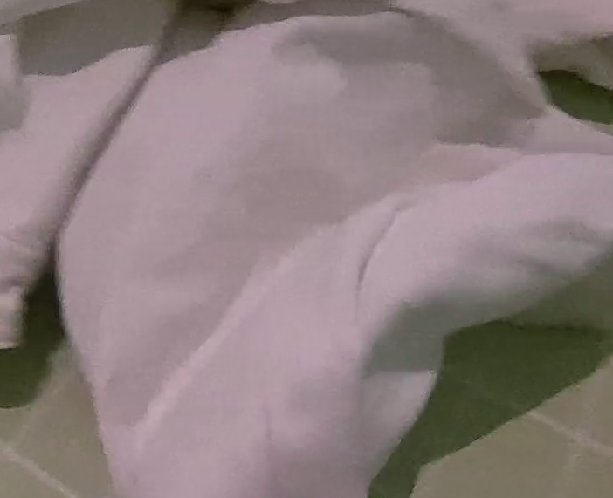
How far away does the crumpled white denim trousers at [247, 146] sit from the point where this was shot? 7.5 inches
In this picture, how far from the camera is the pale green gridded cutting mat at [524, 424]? 7.5 inches
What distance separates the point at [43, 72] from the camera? 8.0 inches
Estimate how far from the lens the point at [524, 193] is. 7.1 inches
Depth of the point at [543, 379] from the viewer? 8.0 inches
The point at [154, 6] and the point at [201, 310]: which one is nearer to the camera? the point at [201, 310]
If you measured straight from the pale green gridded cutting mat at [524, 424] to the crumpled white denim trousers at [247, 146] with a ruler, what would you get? 4.7 inches
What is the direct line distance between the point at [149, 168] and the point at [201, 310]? 2.0 inches
